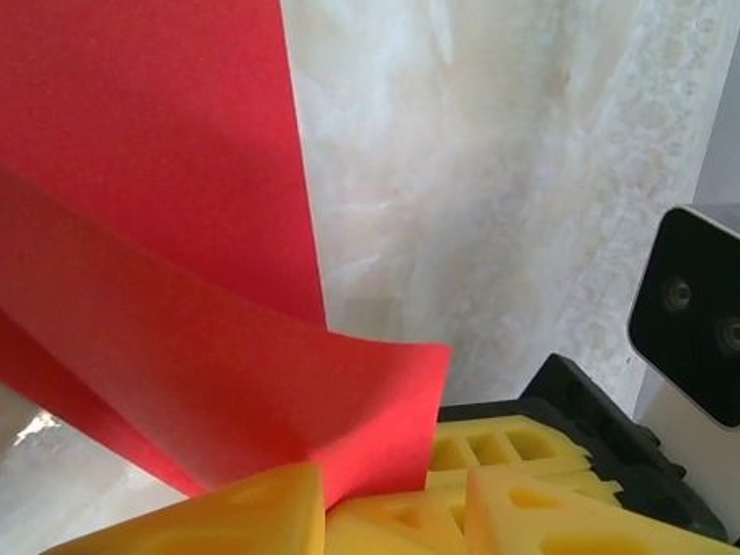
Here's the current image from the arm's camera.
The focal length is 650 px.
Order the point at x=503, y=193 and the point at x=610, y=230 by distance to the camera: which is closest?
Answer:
The point at x=503, y=193 is closer.
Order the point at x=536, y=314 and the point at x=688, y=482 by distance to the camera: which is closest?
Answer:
The point at x=688, y=482 is closer.
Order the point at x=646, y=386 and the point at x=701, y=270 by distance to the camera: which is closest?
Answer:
The point at x=701, y=270 is closer.
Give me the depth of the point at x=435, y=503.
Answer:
Roughly 0.117 m from the viewpoint.
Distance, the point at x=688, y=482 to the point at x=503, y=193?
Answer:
0.097 m
